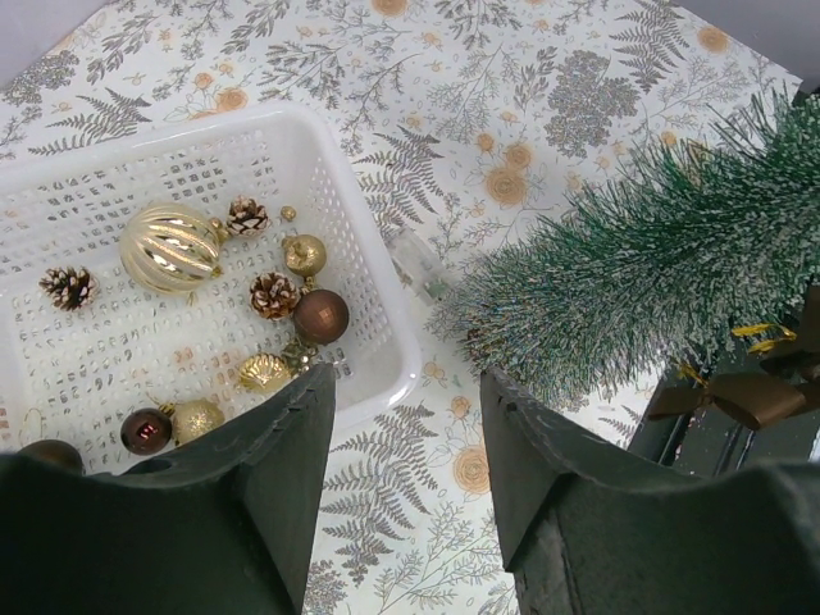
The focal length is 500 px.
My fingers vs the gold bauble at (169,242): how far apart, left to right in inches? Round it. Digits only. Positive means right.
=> -7
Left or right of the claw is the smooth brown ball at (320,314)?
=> left
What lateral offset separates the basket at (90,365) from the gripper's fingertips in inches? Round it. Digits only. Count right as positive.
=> -11
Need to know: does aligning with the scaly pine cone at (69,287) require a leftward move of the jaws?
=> yes
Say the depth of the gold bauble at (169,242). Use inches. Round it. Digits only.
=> 15
